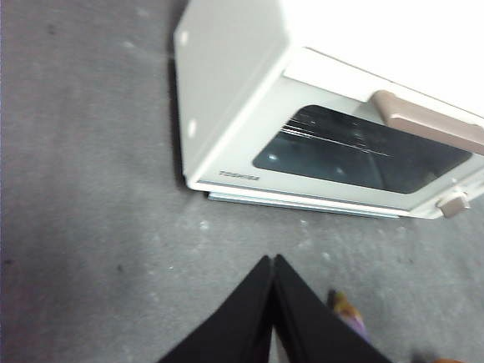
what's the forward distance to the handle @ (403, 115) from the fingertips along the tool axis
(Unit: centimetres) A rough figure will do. Around 15 cm forward.
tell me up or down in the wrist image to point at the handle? Up from the camera's view.
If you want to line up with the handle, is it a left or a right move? Right, I think.
